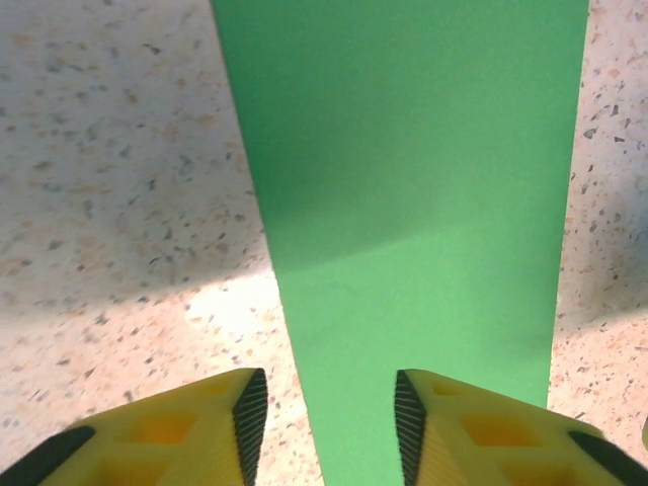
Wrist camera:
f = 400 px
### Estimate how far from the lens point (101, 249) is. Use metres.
Estimated at 0.106 m.

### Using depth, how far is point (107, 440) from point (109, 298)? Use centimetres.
About 6.0 cm apart.

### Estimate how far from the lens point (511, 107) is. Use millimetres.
Looks like 115 mm.

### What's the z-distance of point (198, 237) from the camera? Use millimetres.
Depth: 110 mm.

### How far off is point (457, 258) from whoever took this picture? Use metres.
Point (457, 258) sits about 0.131 m away.

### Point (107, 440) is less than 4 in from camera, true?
Yep.

